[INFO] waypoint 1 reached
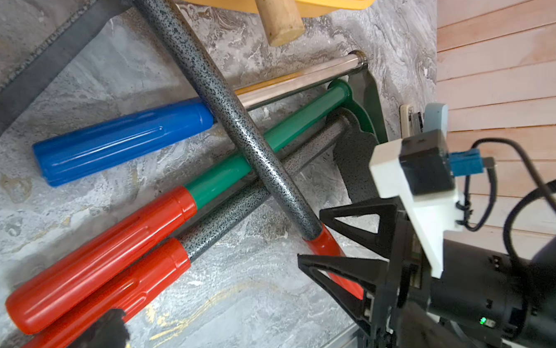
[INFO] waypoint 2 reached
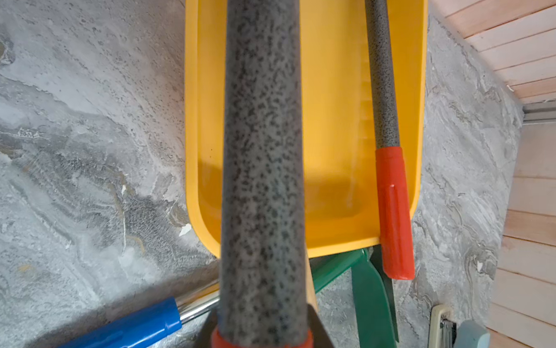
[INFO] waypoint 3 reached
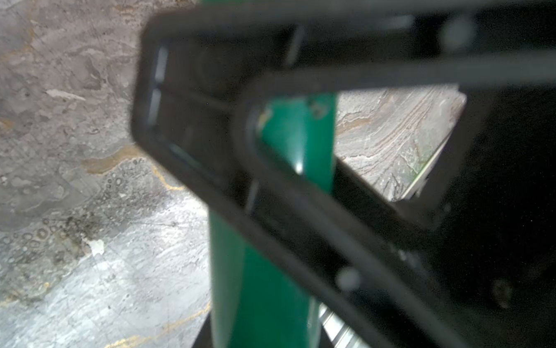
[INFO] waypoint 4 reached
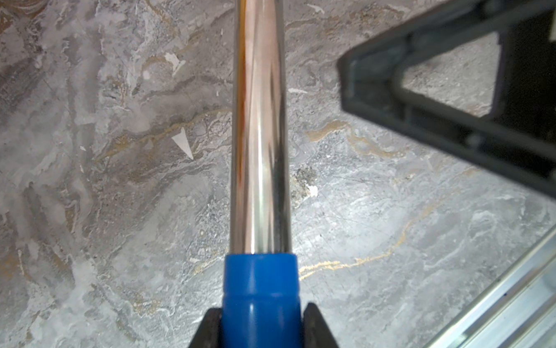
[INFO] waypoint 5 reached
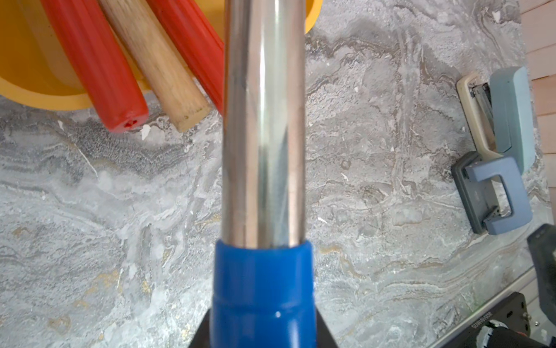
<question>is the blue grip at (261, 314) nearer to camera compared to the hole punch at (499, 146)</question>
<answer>yes</answer>
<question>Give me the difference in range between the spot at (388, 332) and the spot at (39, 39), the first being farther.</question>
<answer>0.160 m</answer>
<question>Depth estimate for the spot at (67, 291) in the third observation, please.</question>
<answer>0.123 m</answer>
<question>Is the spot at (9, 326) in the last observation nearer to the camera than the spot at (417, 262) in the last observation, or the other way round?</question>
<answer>the spot at (9, 326) in the last observation</answer>
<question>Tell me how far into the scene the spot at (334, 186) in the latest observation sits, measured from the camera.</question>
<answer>0.320 m</answer>
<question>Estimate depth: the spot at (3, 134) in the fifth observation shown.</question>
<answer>0.193 m</answer>
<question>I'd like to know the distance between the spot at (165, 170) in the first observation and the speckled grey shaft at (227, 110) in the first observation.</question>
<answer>0.067 m</answer>
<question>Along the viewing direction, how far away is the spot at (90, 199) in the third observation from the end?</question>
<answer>0.123 m</answer>
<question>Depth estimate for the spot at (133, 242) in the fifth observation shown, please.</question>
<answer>0.232 m</answer>
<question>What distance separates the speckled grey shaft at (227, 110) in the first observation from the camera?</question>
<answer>0.194 m</answer>
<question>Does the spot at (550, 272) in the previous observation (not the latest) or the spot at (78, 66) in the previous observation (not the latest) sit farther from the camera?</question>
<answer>the spot at (550, 272) in the previous observation (not the latest)</answer>
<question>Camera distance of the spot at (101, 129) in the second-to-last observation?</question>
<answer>0.167 m</answer>
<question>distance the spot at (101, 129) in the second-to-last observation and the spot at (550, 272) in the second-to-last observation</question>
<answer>0.355 m</answer>
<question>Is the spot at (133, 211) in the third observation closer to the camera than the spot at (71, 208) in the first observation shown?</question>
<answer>yes</answer>
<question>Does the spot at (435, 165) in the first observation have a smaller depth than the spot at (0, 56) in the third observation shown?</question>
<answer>no</answer>
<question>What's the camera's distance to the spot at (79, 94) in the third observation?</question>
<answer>0.114 m</answer>
